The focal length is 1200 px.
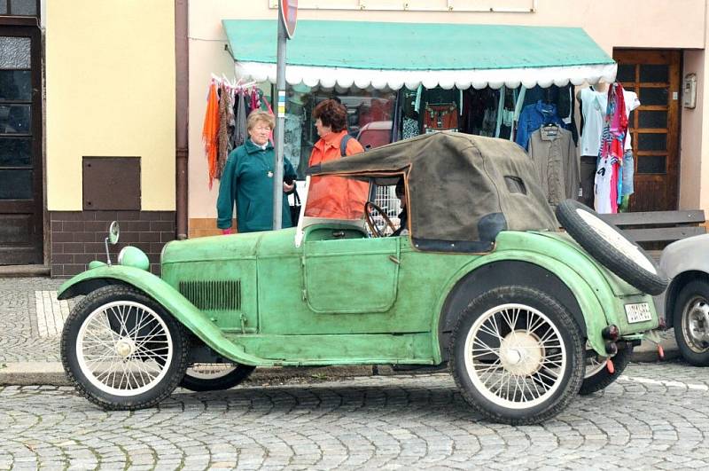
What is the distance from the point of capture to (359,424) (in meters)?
6.66

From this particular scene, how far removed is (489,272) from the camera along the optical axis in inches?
265

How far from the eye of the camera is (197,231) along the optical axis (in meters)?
14.0

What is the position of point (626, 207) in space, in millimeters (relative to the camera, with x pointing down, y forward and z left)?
(-337, 14305, -3229)

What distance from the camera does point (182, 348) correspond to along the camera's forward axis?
7055 millimetres

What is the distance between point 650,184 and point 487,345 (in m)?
9.12

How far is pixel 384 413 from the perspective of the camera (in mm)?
7000

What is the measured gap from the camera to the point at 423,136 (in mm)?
7094

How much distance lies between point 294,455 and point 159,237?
849 centimetres

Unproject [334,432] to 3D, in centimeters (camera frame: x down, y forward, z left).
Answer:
(105, 645, 11)

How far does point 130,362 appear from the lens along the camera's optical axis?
7.25m

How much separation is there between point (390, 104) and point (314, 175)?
7178mm

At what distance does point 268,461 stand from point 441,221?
5.91 ft

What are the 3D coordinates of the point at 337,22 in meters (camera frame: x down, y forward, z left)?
(-2.48, 14.05, 0.20)

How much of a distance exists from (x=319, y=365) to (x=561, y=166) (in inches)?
297

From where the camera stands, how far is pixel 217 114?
12.9 m

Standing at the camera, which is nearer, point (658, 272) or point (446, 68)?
point (658, 272)

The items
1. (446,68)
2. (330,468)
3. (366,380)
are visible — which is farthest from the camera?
(446,68)

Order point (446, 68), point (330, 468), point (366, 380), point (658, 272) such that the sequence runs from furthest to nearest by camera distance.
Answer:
point (446, 68) → point (366, 380) → point (658, 272) → point (330, 468)

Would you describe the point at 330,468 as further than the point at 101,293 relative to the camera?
No

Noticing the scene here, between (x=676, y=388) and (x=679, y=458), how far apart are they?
2.09 meters

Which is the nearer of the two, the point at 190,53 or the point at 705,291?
the point at 705,291

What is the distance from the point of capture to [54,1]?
13758 millimetres
